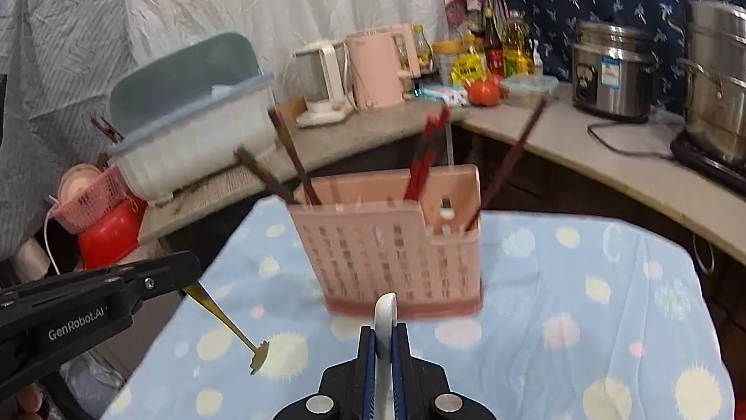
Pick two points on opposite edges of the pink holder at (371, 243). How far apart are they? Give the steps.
Real size ≈ 18.1 cm
Opposite edges: (305, 250), (479, 239)
Size in pixels = sqrt((479 - 305)^2 + (250 - 239)^2) = 174 px
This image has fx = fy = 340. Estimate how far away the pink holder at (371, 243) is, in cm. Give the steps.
Depth = focal length * real size / size in pixels = 340 * 18.1 / 174 = 35.4 cm
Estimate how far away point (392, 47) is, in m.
0.822
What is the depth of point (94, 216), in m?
0.631
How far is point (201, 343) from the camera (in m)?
0.394
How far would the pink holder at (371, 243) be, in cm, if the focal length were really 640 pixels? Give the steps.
Depth = focal length * real size / size in pixels = 640 * 18.1 / 174 = 66.6 cm
